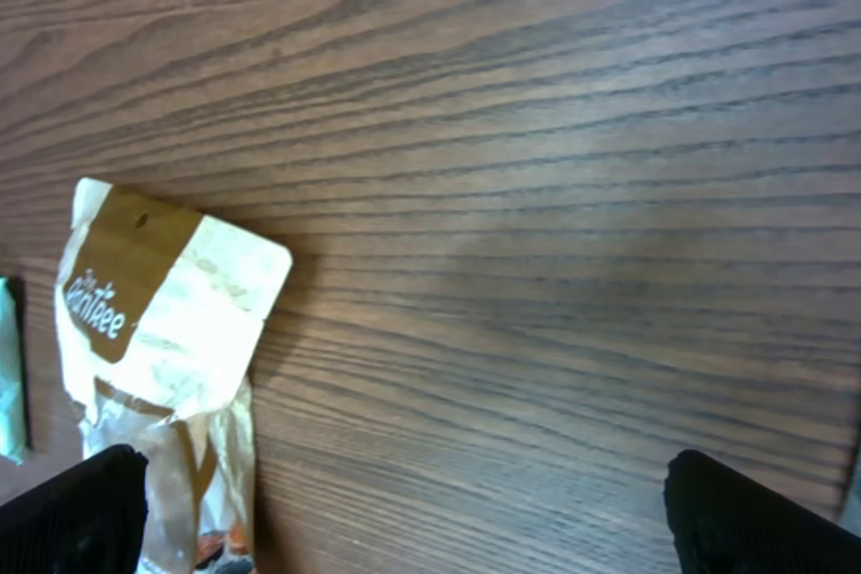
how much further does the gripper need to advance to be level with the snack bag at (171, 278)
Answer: About 109 mm.
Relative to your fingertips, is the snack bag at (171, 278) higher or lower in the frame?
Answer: Higher.
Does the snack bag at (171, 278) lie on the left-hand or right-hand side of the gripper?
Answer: Left.
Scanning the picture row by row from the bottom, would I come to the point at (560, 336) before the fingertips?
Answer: No.
